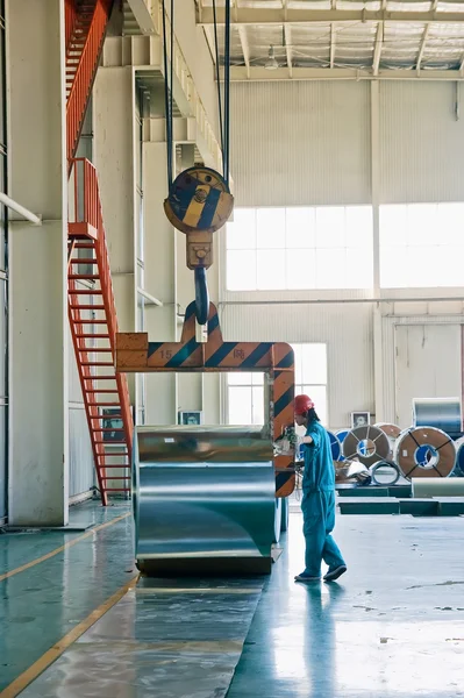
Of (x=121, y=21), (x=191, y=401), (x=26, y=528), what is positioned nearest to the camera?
(x=26, y=528)

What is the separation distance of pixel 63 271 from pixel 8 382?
163cm

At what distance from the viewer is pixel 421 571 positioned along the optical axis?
9086 millimetres

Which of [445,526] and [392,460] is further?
[392,460]

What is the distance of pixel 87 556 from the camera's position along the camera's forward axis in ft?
33.2

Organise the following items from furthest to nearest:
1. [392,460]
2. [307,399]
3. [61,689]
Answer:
[392,460], [307,399], [61,689]

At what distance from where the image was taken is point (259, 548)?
8.65 meters

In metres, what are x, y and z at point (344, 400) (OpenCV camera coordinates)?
(3.70, 1.70, 30.89)

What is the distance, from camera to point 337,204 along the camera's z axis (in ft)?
103

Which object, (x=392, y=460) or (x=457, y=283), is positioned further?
(x=457, y=283)

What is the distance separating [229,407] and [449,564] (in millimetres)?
21793

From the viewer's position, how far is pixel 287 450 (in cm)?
858

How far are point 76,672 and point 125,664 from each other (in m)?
0.32

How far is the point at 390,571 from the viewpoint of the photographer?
9125 mm

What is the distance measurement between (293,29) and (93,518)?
20.0m

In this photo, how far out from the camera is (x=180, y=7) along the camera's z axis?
22500mm

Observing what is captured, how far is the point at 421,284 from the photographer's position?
31.2 m

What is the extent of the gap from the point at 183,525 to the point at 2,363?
4.93m

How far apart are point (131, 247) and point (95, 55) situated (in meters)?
3.72

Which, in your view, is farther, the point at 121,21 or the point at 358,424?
the point at 358,424

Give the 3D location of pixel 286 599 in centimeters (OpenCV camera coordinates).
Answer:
(45, 205, 769)

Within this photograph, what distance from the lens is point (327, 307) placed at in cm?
3120

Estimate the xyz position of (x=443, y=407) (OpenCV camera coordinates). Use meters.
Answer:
(5.67, 1.57, 25.22)
